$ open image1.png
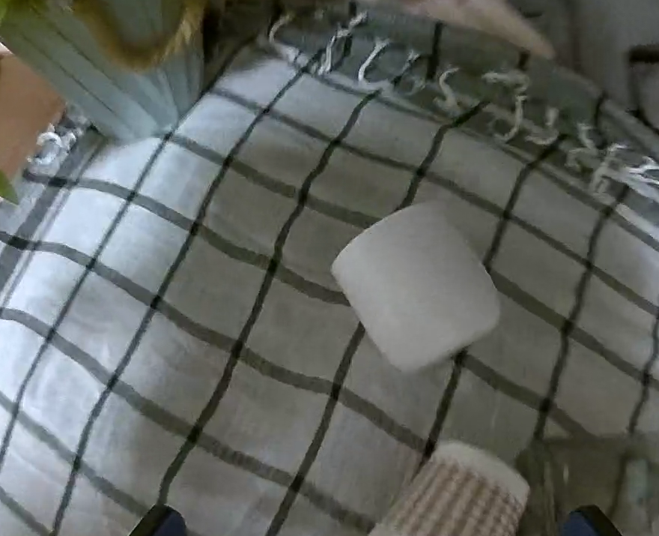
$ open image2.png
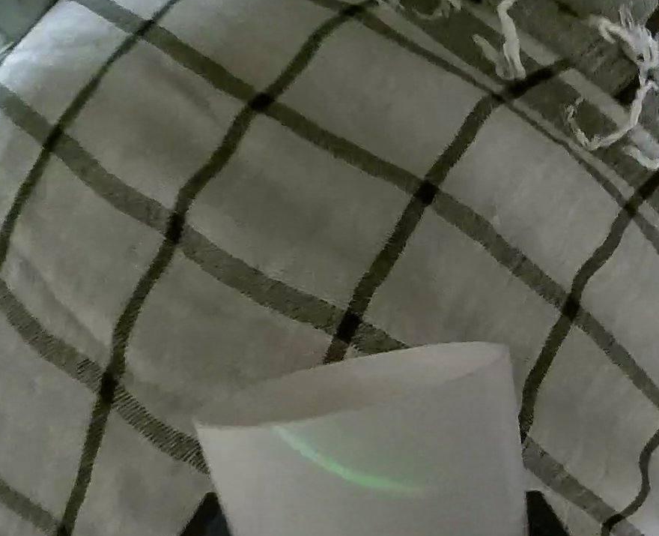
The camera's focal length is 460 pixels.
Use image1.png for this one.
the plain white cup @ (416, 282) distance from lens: 8 inches
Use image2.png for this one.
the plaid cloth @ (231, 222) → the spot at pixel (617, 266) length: 5 inches
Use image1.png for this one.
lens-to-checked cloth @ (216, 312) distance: 10 inches
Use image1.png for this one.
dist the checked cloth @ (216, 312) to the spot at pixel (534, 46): 11 inches
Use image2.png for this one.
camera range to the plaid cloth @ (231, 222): 5 inches
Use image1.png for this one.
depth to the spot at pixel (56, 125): 13 inches
